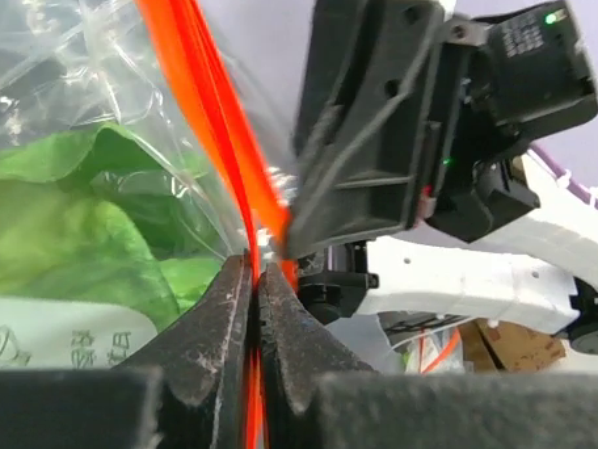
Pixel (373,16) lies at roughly 0.247 meters from the camera.
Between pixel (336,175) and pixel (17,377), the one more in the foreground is pixel (17,377).
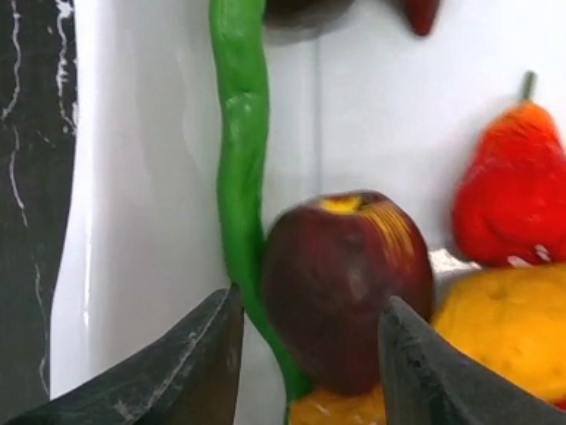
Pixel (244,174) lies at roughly 0.263 meters from the camera.
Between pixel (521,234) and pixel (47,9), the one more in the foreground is pixel (521,234).
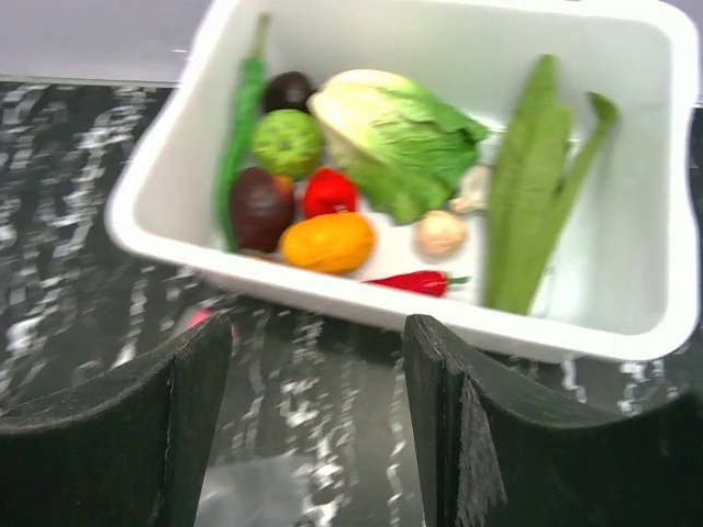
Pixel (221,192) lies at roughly 0.489 meters from the camera.
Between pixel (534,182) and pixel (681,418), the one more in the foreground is pixel (681,418).
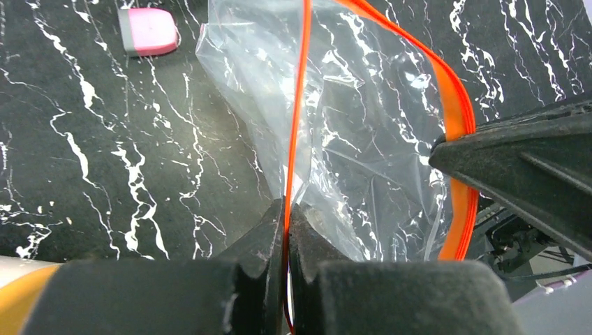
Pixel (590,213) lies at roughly 0.122 meters from the camera.
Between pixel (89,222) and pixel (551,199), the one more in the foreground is pixel (551,199).
